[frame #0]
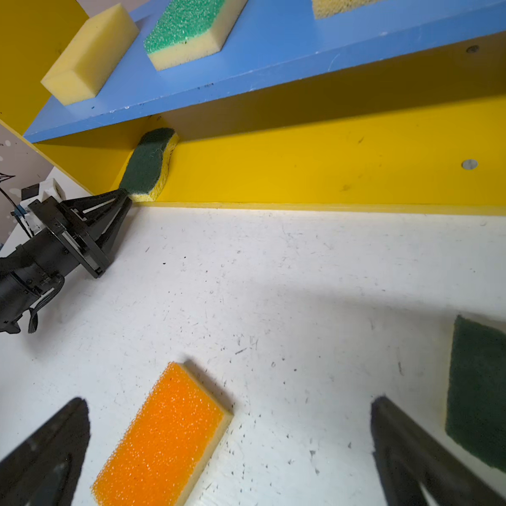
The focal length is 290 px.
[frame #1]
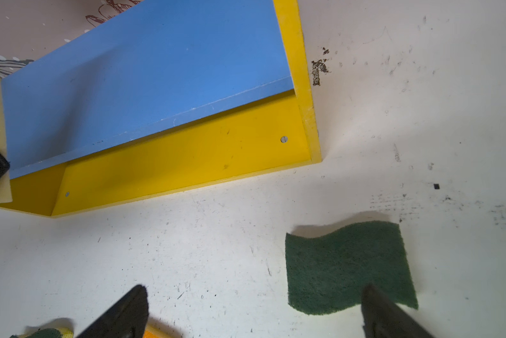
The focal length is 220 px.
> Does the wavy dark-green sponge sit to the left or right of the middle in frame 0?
left
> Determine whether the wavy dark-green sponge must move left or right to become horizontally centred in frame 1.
left
